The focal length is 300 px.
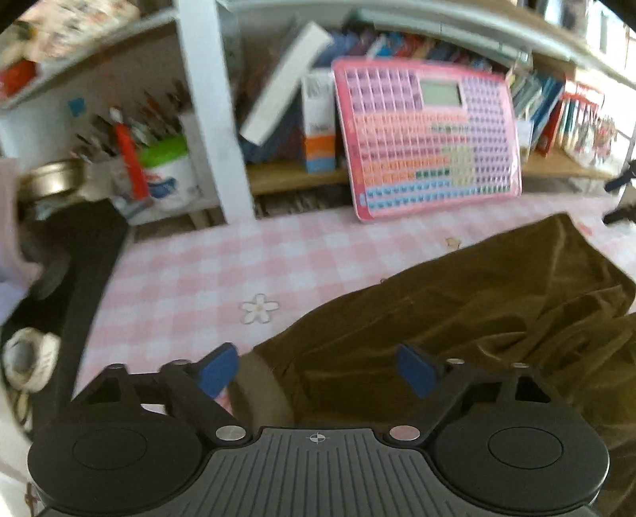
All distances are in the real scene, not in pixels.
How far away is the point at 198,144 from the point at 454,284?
0.37 metres

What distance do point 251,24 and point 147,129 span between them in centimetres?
27.9

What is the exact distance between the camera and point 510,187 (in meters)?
0.40

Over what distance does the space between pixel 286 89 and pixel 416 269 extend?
24.2 cm

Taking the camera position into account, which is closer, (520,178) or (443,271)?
(443,271)

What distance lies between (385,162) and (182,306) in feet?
0.97

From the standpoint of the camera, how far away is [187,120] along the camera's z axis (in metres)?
0.34

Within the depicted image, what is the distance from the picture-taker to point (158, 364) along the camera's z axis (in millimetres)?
244

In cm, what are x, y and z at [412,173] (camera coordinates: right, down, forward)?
(12.3, -13.3, 36.2)

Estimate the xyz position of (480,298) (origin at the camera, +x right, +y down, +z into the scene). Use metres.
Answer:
(0.158, 0.023, 0.259)

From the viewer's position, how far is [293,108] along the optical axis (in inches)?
13.63

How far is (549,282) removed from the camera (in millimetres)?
255

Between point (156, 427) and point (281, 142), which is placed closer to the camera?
point (156, 427)

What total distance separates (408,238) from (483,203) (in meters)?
0.17

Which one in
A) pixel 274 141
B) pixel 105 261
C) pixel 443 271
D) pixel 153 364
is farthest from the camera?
pixel 274 141

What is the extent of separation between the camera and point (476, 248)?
31.3 centimetres

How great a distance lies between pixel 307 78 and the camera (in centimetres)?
29.8

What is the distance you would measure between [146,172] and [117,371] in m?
0.39

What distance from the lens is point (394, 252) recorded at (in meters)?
0.33

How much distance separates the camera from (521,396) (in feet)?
0.24

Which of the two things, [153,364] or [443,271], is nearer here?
[153,364]

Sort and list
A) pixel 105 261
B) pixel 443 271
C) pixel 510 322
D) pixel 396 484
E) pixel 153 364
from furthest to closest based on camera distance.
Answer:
pixel 105 261 > pixel 443 271 > pixel 153 364 > pixel 510 322 > pixel 396 484

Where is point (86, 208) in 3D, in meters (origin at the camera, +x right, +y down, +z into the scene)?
(-0.349, -0.100, 0.339)
